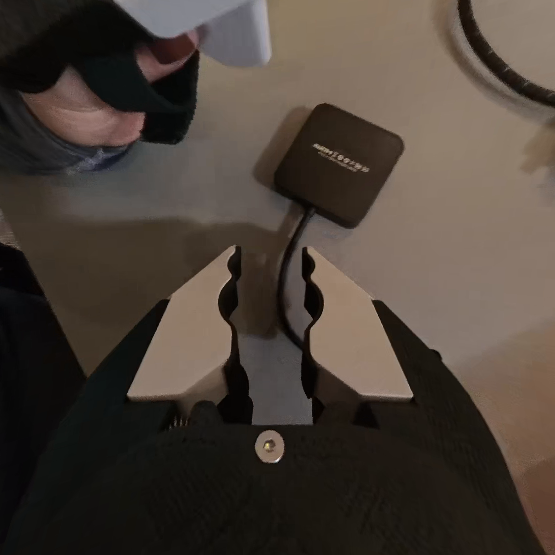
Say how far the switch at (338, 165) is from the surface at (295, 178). ~1.0 in
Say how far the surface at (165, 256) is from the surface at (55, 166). ~3.5 in
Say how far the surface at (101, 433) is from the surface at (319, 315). ~2.7 in
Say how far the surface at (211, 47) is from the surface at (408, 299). ~6.0 in
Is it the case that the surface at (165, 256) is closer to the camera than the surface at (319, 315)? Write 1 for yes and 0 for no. 0
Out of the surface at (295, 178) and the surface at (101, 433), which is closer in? the surface at (101, 433)
